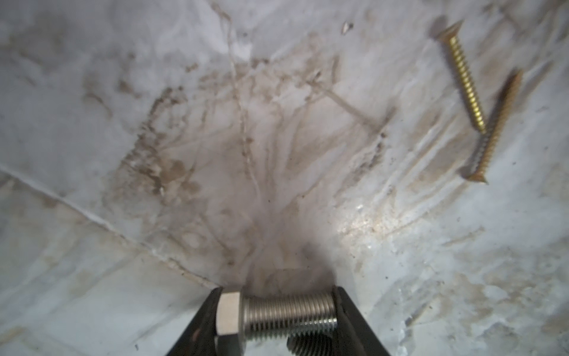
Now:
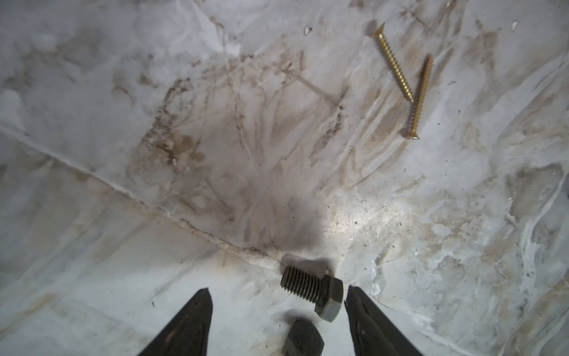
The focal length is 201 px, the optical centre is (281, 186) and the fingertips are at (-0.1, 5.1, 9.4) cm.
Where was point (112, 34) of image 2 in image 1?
[81, 23]
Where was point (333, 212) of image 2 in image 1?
[359, 263]
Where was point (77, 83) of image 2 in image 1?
[38, 87]
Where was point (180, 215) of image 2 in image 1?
[168, 254]
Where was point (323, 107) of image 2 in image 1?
[359, 133]
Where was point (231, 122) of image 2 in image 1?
[235, 146]
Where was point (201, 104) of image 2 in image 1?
[196, 121]
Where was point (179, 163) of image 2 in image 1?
[167, 193]
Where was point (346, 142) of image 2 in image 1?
[386, 180]
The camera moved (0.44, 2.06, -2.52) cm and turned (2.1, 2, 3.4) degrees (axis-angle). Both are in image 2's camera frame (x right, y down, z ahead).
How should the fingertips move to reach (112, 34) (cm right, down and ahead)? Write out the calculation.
In image 1: (81, 23)
Lens distortion: small
Corrected for the turn = (81, 23) rotated by (-2.1, -2, -3.4) degrees = (63, 42)
Shift in x = 63 - 112 = -49 px
Pixels from centre = 63 - 281 = -218 px
Depth = (focal length * move right - pixels from centre * move ahead) / shift = (201 * 0.44 - (-218) * (-2.52)) / (-49) = (88.44 - 549.36) / (-49) = -460.92 / (-49) = 9.4 cm
Right of the camera ≈ -7.9 cm
Down from the camera ≈ -6.7 cm
From the fingertips = (right, down, depth) - fingertips = (-7.9, -6.7, 9.4) - (-0.1, 5.1, 9.4) = (-7.8, -11.8, 0.0) cm
Between the fingers? no
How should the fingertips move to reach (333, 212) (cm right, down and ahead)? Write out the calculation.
In image 1: (359, 263)
Lens distortion: small
Corrected for the turn = (359, 263) rotated by (-2.1, -2, -3.4) degrees = (357, 266)
Shift in y = 266 - 212 = 54 px
Pixels from centre = 266 - 186 = 80 px
Depth = (focal length * move down - pixels from centre * move ahead) / shift = (201 * 2.06 - 80 * (-2.52)) / 54 = (414.06 - (-201.6)) / 54 = 615.66 / 54 = 11.4 cm
Right of the camera = (x - centre x) * depth / focal length = (333 - 281) * 11.4 / 201 = 2.9 cm
Down from the camera = (y - centre y) * depth / focal length = (212 - 186) * 11.4 / 201 = 1.5 cm
From the fingertips = (right, down, depth) - fingertips = (2.9, 1.5, 11.4) - (-0.1, 5.1, 9.4) = (3.0, -3.6, 2.0) cm
Between the fingers? no
